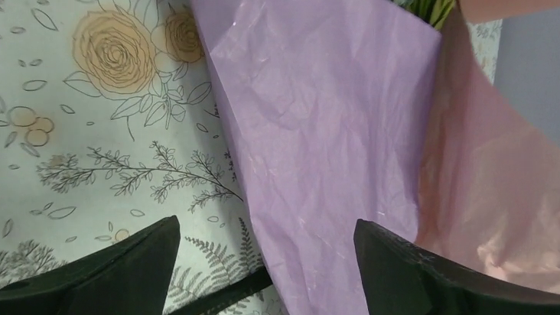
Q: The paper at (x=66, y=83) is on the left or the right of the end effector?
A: left
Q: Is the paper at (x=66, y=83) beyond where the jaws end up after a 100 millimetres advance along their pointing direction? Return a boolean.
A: false
